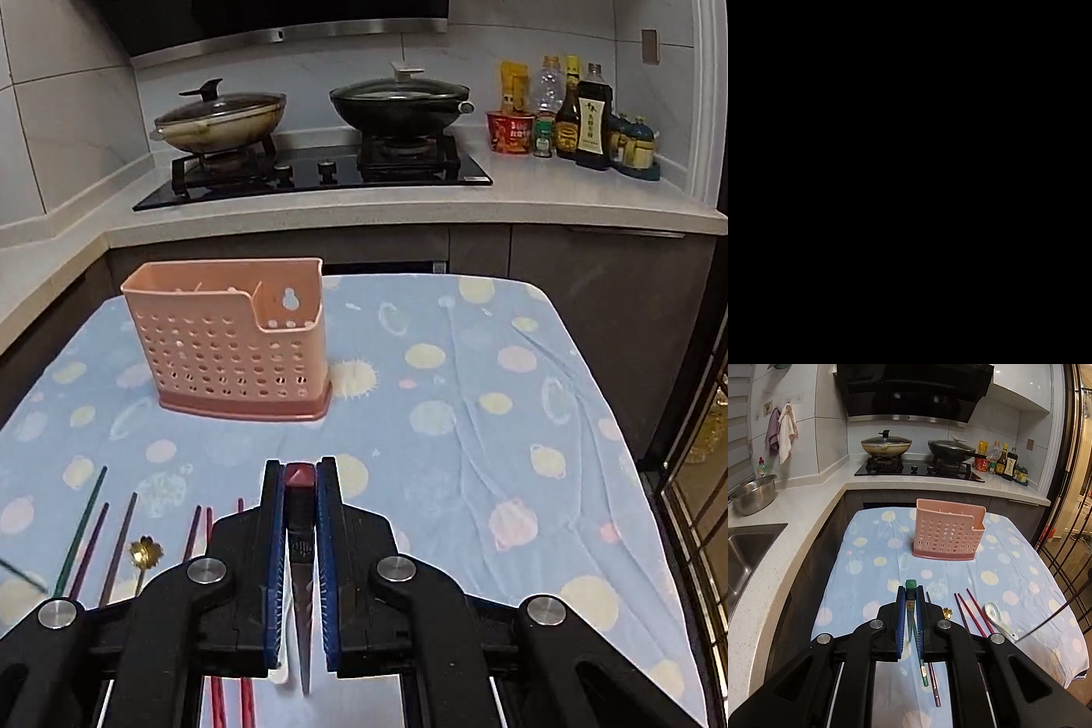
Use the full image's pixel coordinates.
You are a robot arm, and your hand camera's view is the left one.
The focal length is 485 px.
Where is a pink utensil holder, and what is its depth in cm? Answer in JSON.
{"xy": [233, 340], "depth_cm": 43.2}
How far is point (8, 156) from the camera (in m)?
0.83
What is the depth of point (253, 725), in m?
0.24
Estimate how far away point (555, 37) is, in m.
1.01
